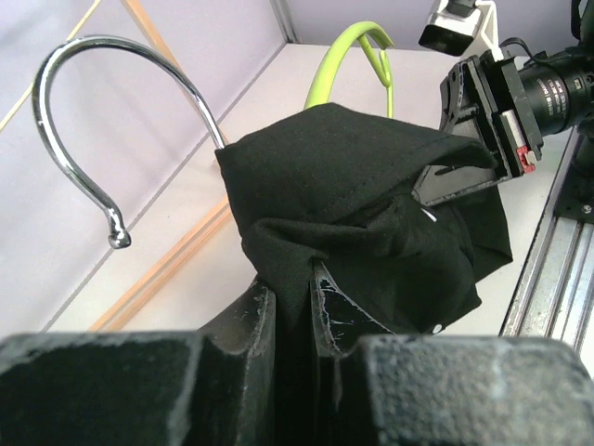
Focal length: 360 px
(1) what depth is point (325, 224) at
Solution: ~0.118 metres
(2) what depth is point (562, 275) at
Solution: ~0.466 metres
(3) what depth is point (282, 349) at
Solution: ~0.101 metres
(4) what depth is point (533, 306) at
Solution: ~0.458 metres
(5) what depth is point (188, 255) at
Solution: ~0.683 metres
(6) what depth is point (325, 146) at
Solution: ~0.118 metres
